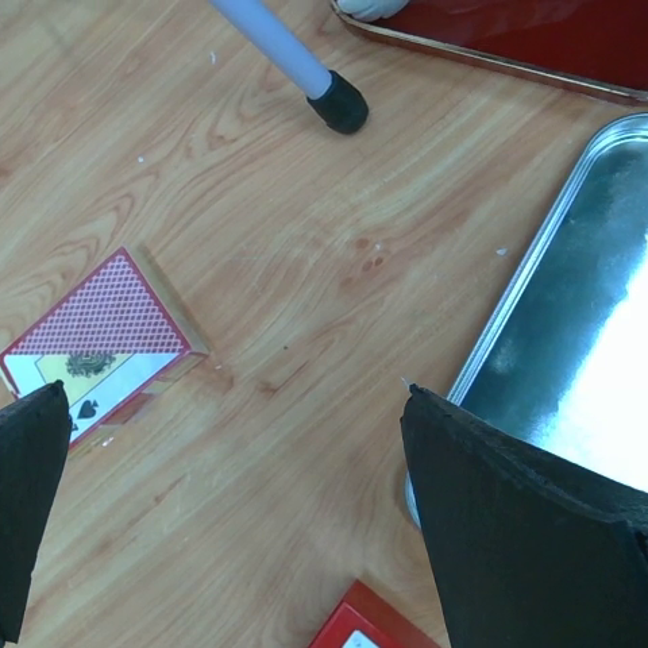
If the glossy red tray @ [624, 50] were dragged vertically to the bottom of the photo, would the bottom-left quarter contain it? no
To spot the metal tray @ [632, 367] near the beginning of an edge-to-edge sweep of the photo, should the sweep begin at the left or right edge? right
